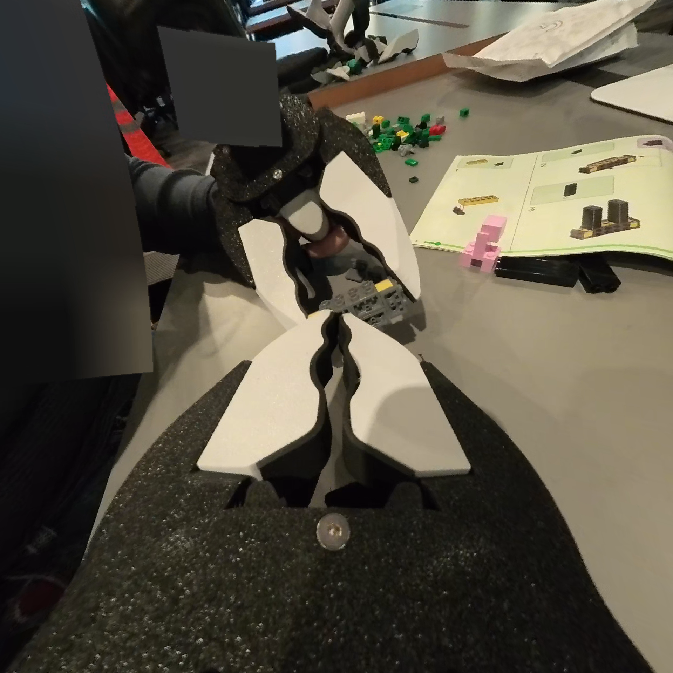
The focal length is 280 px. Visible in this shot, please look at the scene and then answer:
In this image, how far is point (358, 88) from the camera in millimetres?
546

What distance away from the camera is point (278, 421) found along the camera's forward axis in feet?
0.242

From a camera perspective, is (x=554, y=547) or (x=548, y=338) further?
(x=548, y=338)

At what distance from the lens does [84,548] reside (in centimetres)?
19.8

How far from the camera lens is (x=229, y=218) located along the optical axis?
176mm

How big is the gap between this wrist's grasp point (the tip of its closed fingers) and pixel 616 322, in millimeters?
175

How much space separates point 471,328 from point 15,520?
31.5 cm

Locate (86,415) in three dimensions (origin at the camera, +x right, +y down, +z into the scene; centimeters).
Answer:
(-19.1, 6.0, 21.6)

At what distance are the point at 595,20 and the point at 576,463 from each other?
599 mm

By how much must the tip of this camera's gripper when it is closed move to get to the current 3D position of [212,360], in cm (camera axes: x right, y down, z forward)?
(-9.9, 2.9, 8.1)

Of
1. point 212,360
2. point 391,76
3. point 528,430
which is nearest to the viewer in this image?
point 528,430

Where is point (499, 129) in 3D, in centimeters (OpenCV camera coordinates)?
(20.9, -26.5, 36.1)

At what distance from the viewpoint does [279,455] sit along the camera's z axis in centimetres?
6.6

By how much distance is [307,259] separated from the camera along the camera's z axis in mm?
213

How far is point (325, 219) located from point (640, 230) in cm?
21.3

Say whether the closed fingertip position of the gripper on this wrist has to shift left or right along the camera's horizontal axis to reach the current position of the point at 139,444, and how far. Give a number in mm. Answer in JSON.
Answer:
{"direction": "left", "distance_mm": 133}

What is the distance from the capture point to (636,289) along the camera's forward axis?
18.4 centimetres

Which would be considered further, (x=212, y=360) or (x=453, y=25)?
(x=453, y=25)

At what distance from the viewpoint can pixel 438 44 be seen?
1.902 ft

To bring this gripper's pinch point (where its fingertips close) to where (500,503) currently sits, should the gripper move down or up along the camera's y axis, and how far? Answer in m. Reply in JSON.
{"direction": "down", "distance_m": 0.044}

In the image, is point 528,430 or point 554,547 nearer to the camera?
point 554,547

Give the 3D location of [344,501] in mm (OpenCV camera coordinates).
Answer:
(4, 85, 146)

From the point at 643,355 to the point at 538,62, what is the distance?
1.395ft

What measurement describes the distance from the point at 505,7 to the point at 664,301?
92.2 centimetres

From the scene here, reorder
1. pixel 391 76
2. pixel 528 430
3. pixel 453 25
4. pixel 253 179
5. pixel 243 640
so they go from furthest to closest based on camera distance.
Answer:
pixel 453 25 > pixel 391 76 > pixel 253 179 > pixel 528 430 > pixel 243 640

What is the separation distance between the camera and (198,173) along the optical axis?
0.927 ft

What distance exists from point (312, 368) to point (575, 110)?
49.1cm
